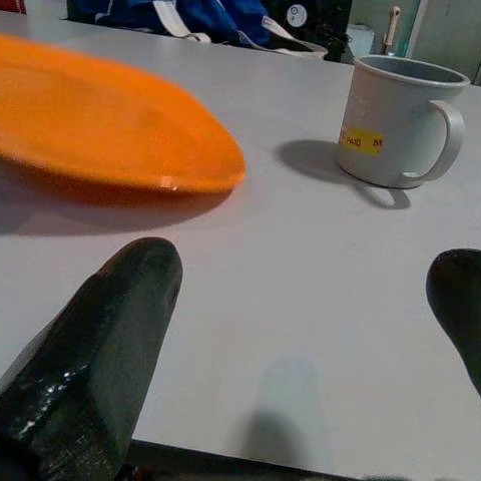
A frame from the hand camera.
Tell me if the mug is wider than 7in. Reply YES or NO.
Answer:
NO
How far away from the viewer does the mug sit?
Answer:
I'd estimate 10.6in.
